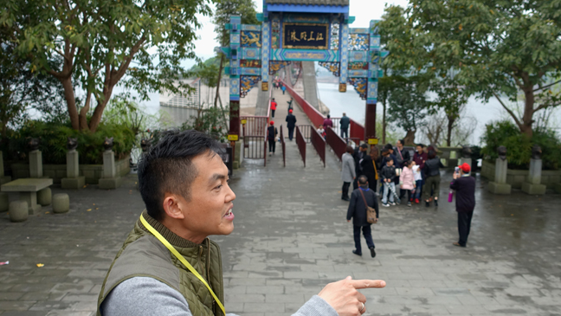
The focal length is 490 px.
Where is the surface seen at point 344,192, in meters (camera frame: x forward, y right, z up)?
(11.27, 1.48, -0.80)

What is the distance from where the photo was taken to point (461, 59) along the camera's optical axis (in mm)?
12059

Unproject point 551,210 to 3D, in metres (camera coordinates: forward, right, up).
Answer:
(10.72, 6.08, -1.18)

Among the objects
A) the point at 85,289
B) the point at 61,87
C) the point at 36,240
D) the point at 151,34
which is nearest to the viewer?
the point at 85,289

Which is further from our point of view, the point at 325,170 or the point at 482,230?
the point at 325,170

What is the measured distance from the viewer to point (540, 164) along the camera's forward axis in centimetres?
1228

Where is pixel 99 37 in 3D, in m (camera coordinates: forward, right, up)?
(10.12, -3.72, 2.48)

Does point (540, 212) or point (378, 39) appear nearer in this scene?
point (540, 212)

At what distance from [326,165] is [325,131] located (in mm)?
3474

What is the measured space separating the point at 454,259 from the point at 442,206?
365cm

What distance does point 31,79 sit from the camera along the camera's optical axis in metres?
13.6

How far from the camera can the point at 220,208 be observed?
1647 mm

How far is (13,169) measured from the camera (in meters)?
12.9

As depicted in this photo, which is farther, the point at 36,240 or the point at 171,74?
the point at 171,74

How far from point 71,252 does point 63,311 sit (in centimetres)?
216

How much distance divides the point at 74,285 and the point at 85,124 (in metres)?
8.03

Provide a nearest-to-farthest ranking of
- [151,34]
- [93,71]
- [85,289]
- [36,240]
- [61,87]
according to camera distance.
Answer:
[85,289]
[36,240]
[151,34]
[93,71]
[61,87]

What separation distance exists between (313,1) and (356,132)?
20.7 ft

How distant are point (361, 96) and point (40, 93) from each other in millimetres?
9618

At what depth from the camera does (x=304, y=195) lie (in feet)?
39.2

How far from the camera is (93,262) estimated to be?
285 inches

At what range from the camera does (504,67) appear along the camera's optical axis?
11.5m

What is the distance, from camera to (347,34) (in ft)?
50.6
